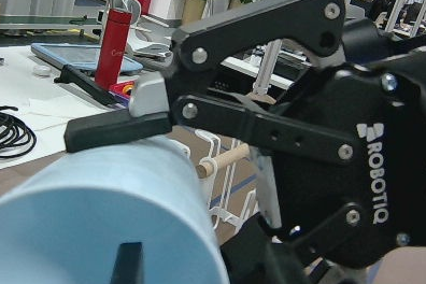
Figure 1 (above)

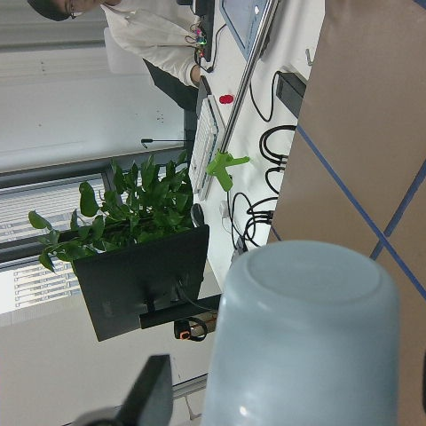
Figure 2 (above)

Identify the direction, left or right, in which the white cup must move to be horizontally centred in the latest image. left
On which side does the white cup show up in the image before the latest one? left
